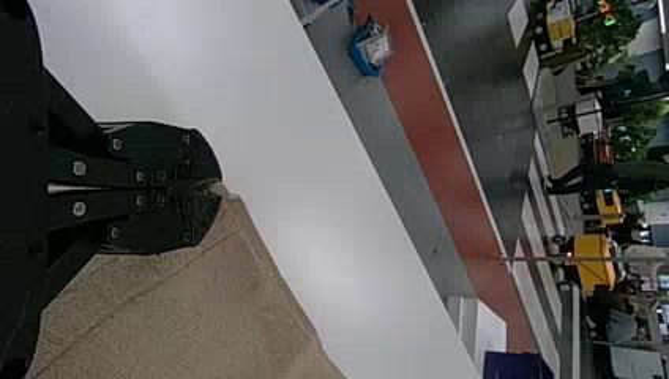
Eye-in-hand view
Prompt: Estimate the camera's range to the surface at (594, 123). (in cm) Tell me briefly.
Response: 717 centimetres.

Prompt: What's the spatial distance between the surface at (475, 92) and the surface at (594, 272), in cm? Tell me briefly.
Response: Straight line: 350 centimetres.

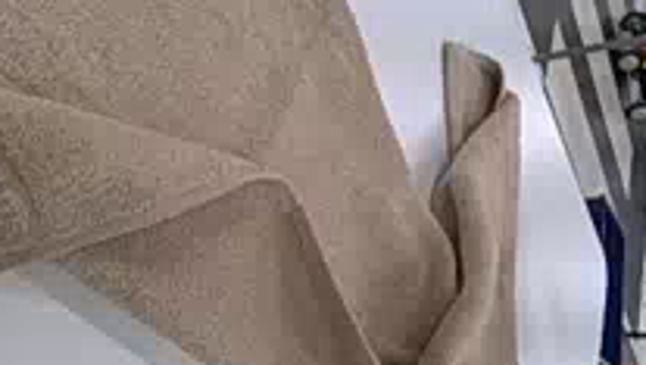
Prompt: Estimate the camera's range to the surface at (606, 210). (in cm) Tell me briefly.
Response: 250 centimetres.

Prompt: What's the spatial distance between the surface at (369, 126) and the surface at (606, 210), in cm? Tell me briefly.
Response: Straight line: 228 centimetres.

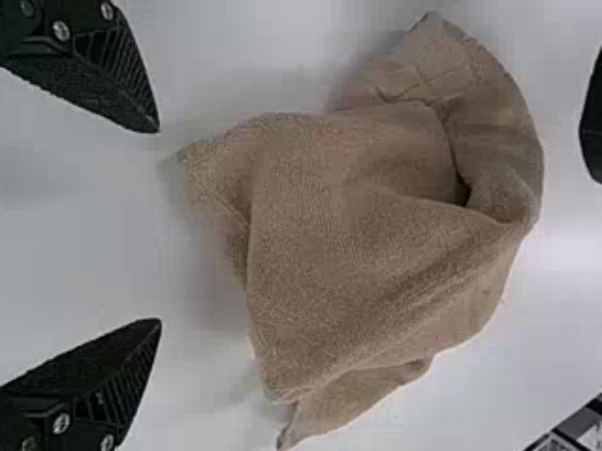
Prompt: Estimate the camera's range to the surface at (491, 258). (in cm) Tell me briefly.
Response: 25 centimetres.

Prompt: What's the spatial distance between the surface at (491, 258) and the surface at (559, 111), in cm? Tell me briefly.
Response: Straight line: 25 centimetres.

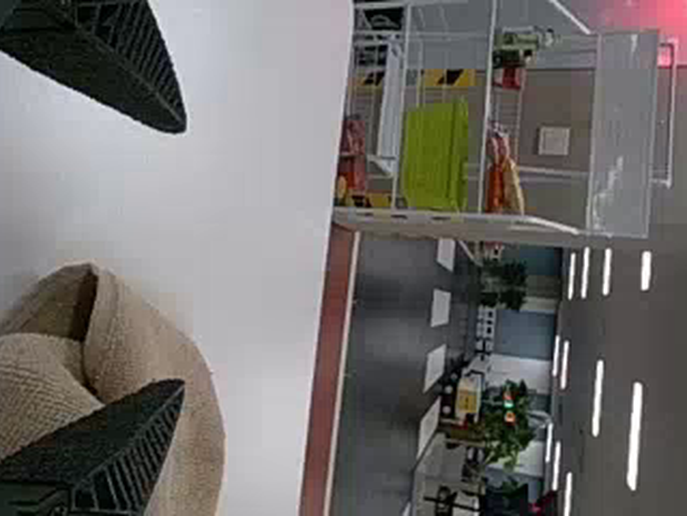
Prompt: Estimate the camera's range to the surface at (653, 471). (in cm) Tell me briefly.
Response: 483 centimetres.

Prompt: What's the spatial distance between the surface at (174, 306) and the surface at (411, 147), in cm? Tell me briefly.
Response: Straight line: 129 centimetres.

